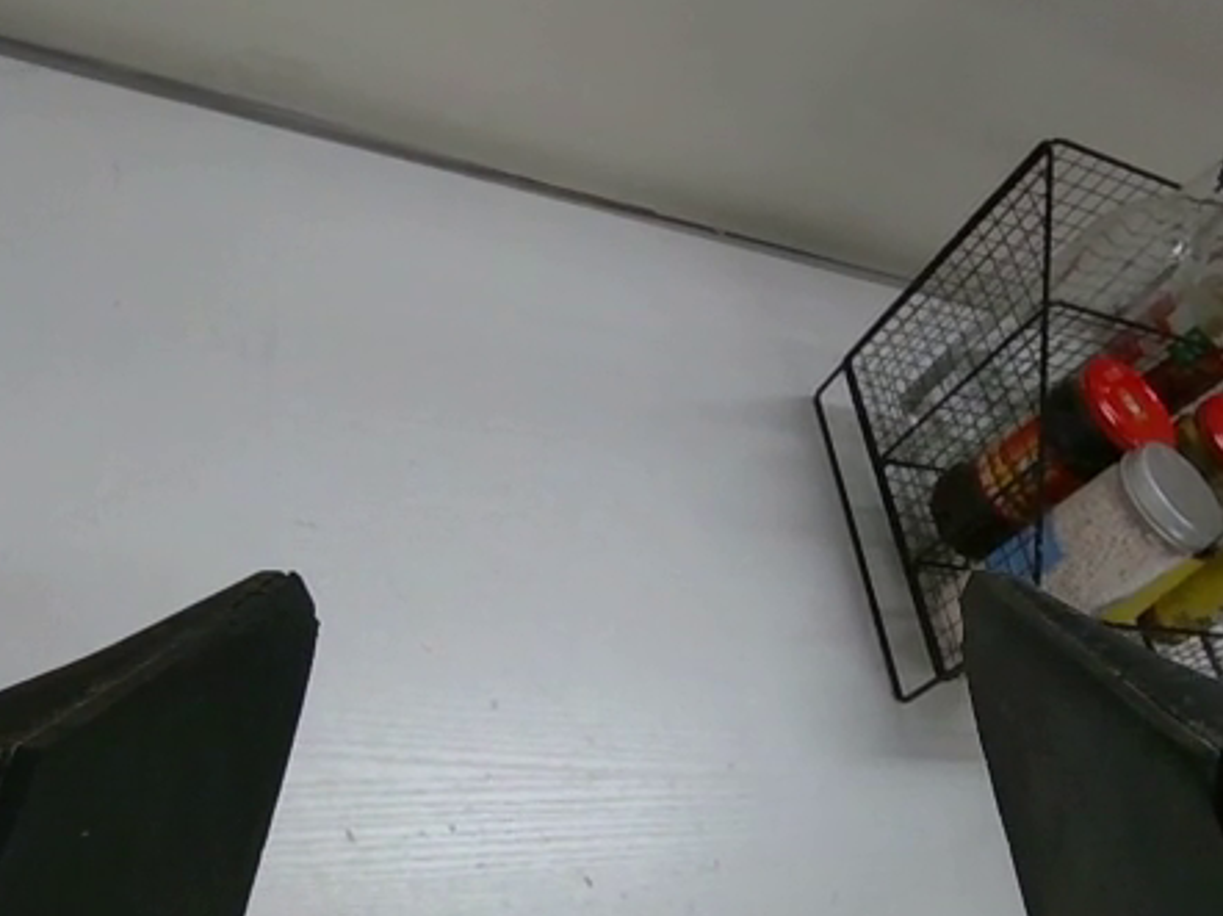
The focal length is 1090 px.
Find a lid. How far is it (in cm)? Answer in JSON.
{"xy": [1171, 493], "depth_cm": 52.1}
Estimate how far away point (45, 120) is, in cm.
56.8
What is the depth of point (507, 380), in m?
0.618
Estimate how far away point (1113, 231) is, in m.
0.580
